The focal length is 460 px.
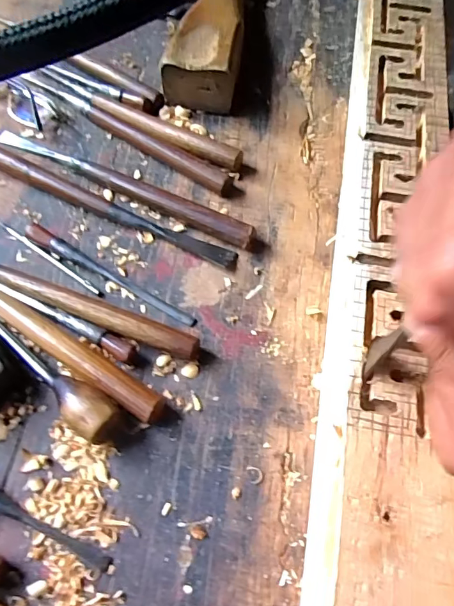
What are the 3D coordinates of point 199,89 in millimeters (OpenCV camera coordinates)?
(-24, -191, 408)

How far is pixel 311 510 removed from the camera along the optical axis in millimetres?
275

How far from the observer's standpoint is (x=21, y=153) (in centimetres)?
40.6

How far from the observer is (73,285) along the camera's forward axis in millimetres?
349

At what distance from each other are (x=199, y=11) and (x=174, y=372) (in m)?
0.338

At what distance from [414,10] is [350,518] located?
475 millimetres

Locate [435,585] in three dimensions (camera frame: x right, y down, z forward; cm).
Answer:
(10.7, 14.5, 23.3)

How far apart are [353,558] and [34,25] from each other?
0.565 metres

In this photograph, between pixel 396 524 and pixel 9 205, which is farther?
pixel 9 205

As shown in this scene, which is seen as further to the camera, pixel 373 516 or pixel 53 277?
pixel 53 277

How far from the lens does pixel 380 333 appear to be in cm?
29.7

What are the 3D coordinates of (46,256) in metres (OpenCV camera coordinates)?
(-0.141, -0.036, 0.360)

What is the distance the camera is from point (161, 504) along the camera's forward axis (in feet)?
0.923

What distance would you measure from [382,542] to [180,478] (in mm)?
122

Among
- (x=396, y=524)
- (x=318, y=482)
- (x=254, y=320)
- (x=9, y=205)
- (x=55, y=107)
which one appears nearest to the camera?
(x=396, y=524)

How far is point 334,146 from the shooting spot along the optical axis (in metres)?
0.412

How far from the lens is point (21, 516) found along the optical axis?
0.911ft

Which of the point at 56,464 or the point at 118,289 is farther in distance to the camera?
the point at 118,289

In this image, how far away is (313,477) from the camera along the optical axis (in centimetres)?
28.2

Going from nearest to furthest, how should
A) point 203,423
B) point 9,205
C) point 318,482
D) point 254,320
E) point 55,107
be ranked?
point 318,482
point 203,423
point 254,320
point 9,205
point 55,107

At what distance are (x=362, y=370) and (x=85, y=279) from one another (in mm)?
212

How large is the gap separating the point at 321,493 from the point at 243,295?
14.6cm

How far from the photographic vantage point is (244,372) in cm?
31.7
